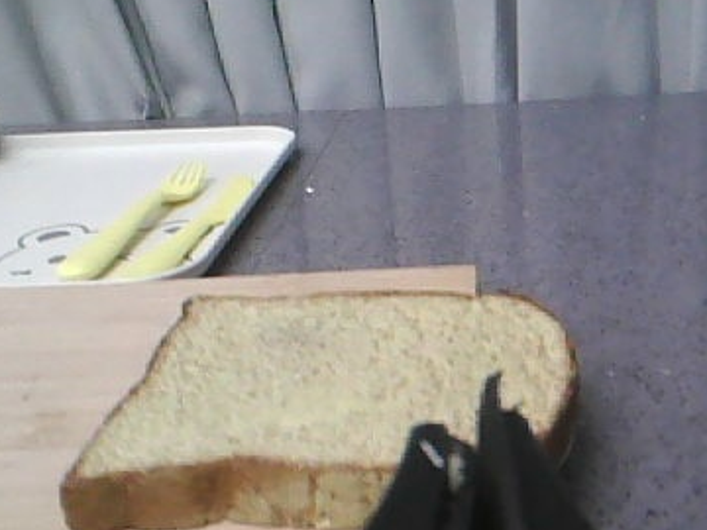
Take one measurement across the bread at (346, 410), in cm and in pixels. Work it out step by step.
True size ≈ 13.9 cm
Edge pixels: (106, 418), (571, 403)
Size in pixels = √((571 − 106)² + (418 − 403)²) = 465 px
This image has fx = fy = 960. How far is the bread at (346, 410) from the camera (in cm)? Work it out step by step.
Distance = focal length × true size / size in pixels = 960 × 13.9 / 465 = 28.7 cm
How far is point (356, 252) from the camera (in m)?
0.496
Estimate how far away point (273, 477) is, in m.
0.264
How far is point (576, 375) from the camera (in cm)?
29.9
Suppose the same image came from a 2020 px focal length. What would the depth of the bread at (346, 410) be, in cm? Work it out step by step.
Distance = focal length × true size / size in pixels = 2020 × 13.9 / 465 = 60.4 cm
